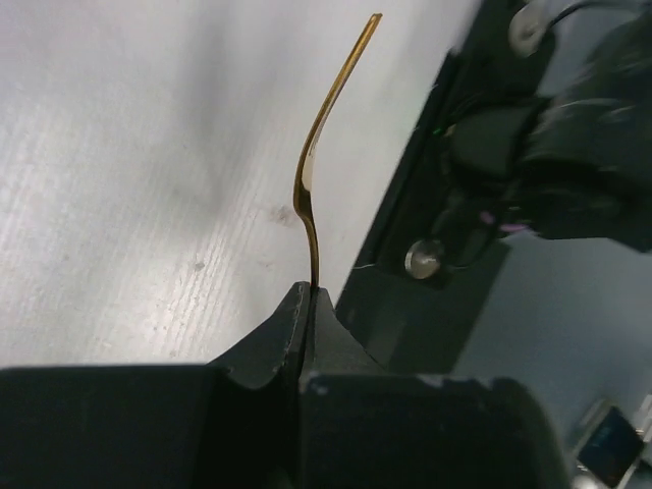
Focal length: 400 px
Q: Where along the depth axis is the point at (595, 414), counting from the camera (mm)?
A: Approximately 471 mm.
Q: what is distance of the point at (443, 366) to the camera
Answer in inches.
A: Approximately 13.3 in.
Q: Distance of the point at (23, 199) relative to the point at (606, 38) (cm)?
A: Approximately 27.2 cm.
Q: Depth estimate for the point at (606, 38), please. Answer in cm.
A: Approximately 17.2 cm.
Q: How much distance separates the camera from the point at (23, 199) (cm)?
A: Approximately 18.4 cm.
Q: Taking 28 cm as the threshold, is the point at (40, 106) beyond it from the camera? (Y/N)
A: N.
